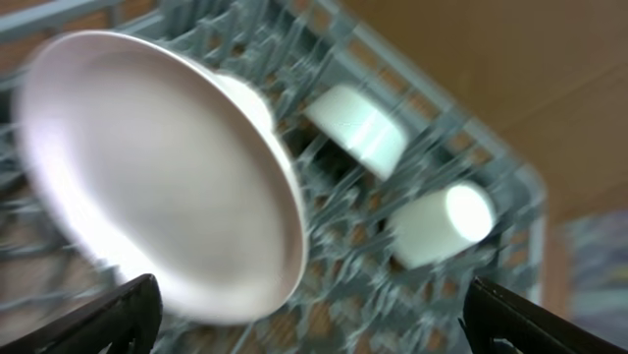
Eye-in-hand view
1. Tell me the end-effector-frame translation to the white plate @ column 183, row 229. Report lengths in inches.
left 3.4, down 2.0, forward 4.2
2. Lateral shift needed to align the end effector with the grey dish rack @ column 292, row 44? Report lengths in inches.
left 1.0
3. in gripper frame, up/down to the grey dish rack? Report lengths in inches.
up 2.2
